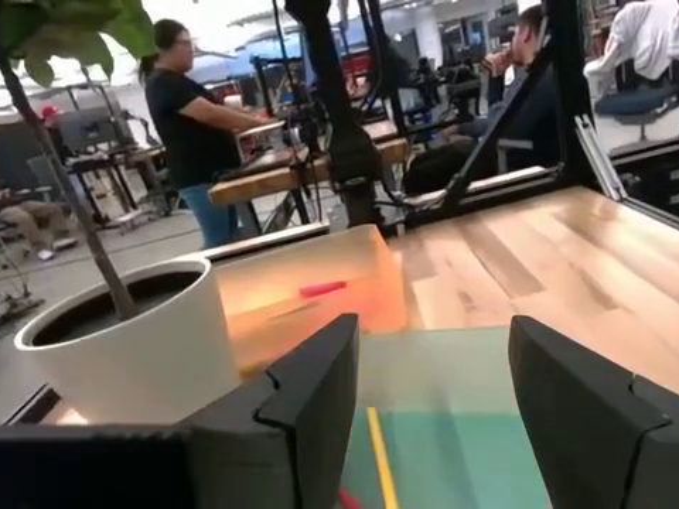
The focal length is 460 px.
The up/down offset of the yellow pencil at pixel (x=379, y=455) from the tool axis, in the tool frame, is 18.3 centimetres down.
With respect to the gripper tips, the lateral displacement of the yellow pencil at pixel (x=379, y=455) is 2.5 centimetres to the left.
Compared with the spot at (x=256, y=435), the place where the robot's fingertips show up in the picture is higher.
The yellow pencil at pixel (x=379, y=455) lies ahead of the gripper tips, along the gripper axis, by 15.6 centimetres.
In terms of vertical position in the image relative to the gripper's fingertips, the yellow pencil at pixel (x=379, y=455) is further down.
